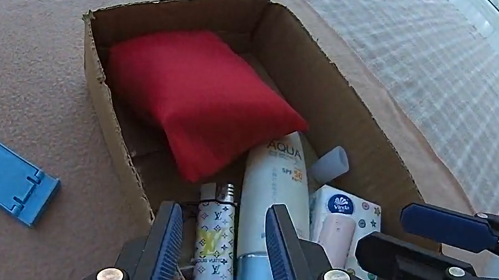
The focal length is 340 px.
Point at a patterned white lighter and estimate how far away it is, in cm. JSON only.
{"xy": [214, 253], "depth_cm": 19.0}
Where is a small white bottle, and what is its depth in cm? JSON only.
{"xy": [275, 178], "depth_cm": 21.9}
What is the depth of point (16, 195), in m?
0.18
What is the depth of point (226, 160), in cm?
20.8
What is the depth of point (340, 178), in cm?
26.3
